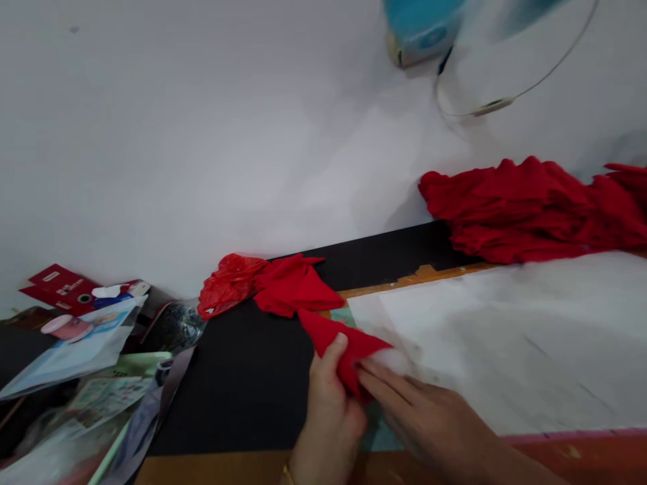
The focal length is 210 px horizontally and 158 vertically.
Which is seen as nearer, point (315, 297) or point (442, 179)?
point (315, 297)

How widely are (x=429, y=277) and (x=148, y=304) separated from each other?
1.057 m

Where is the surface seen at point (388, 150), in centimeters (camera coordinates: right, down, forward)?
(15.2, -29.2, 52.5)

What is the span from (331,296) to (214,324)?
0.315 metres

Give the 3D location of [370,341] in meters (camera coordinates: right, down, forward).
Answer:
(0.056, 0.163, 0.268)

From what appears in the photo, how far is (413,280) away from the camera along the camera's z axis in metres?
0.498

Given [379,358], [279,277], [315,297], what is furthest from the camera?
[279,277]

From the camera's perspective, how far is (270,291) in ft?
1.607

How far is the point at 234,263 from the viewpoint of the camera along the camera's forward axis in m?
0.642

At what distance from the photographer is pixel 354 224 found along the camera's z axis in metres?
0.663

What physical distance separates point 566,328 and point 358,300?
30.3 centimetres

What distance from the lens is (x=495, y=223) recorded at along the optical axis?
0.443 m

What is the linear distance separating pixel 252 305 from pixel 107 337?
461 mm

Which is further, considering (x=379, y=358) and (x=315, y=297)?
(x=315, y=297)

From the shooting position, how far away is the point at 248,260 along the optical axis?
639 millimetres

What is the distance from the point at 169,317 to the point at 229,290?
0.464m

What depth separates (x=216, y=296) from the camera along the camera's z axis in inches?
22.89

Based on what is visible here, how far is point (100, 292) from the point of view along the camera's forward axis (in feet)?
2.183

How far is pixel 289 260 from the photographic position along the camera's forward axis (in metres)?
0.554

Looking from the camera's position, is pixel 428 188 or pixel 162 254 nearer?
pixel 428 188

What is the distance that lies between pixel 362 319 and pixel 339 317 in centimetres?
4.7

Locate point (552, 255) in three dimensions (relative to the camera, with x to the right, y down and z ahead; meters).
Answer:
(0.435, 0.034, 0.453)

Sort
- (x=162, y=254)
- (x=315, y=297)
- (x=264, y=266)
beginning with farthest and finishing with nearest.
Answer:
(x=162, y=254) > (x=264, y=266) > (x=315, y=297)
